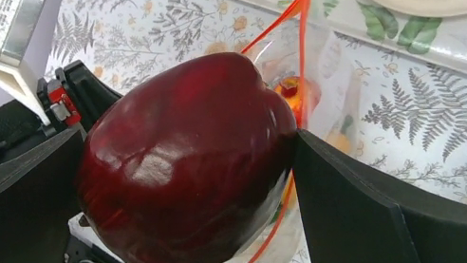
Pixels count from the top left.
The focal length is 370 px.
width across the dark red toy apple: 76 millimetres
